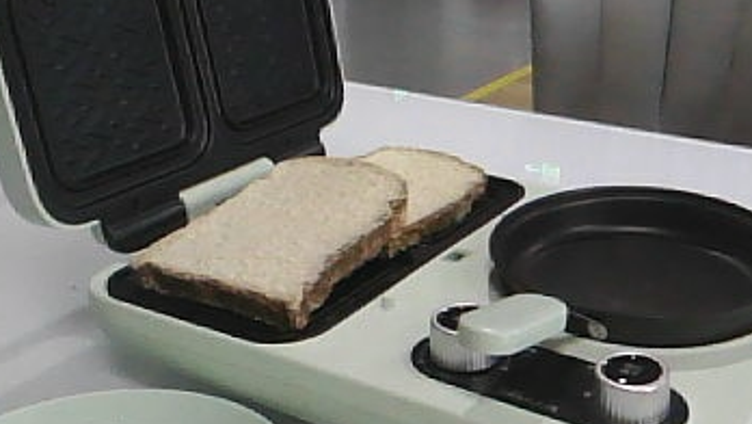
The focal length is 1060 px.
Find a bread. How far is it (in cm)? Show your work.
Position in the image: (269, 254)
Edge pixels: (202, 301), (399, 177)
Span in pixels = √((399 - 202)² + (301 - 177)²) = 233 px
Real span ≈ 13.2 cm
Depth = focal length × real span / span in pixels = 1060 × 13.2 / 233 = 60.1 cm
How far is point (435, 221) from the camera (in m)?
0.620
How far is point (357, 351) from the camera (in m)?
0.499
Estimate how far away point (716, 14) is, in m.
1.786
